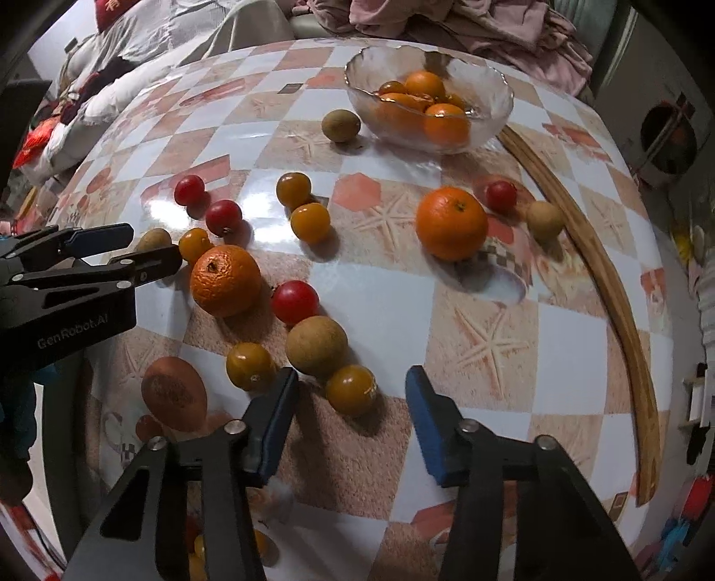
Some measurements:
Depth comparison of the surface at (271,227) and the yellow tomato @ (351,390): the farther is the surface at (271,227).
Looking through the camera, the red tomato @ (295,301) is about 121 millimeters away.
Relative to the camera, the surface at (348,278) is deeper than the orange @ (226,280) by 27 millimeters.
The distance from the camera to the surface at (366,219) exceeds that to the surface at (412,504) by 48 millimeters.
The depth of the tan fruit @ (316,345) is 109 millimeters.
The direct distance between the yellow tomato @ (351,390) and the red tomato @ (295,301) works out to 46 millimeters.
